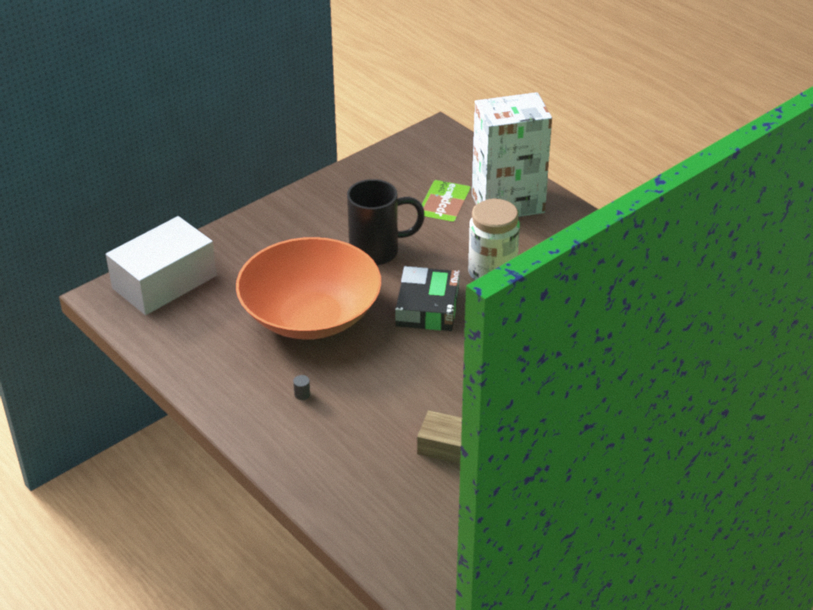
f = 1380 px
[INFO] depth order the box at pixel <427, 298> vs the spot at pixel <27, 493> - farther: the spot at pixel <27, 493>
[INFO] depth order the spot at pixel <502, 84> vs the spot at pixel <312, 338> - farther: the spot at pixel <502, 84>
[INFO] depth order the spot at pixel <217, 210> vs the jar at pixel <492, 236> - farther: the spot at pixel <217, 210>
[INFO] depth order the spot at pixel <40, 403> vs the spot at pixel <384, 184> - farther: the spot at pixel <40, 403>
